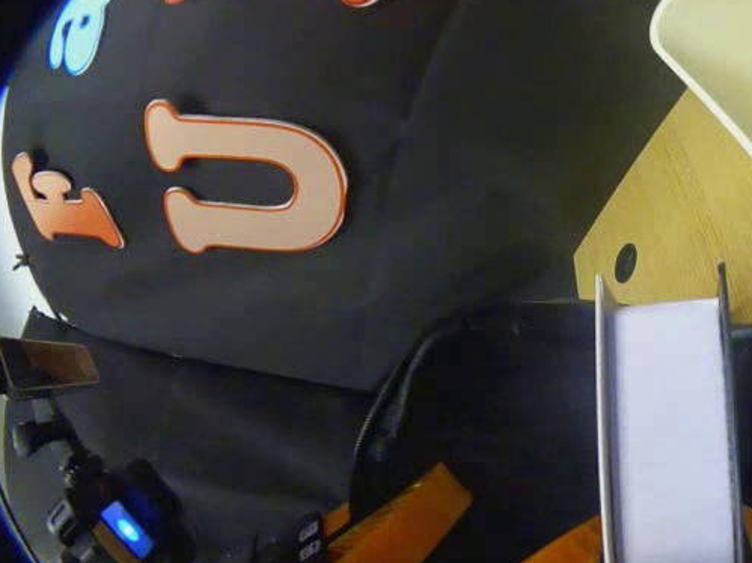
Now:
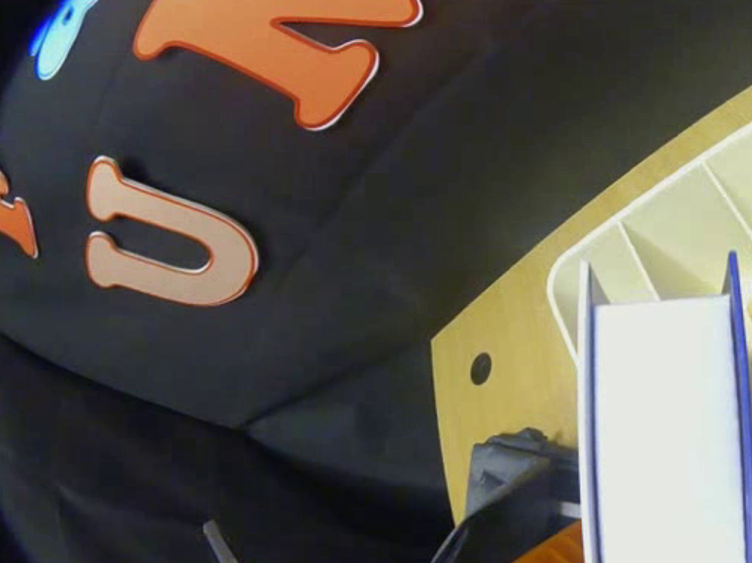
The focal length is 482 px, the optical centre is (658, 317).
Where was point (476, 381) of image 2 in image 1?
[621, 278]
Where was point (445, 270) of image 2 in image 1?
[567, 153]
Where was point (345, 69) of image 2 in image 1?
out of view
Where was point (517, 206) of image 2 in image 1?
[631, 58]
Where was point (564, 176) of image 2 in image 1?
hidden
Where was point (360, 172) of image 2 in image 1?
[433, 44]
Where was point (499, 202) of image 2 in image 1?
[607, 55]
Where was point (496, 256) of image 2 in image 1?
[624, 128]
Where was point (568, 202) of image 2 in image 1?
hidden
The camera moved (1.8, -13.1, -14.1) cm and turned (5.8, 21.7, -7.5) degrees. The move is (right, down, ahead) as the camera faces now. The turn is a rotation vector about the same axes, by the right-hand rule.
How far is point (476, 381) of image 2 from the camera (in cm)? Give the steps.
In image 1: (621, 278)
Lens distortion: too large to triangulate
Estimated depth ≈ 69.3 cm
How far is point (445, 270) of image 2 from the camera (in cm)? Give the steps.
In image 1: (567, 153)
Lens distortion: too large to triangulate
Estimated depth ≈ 65.9 cm
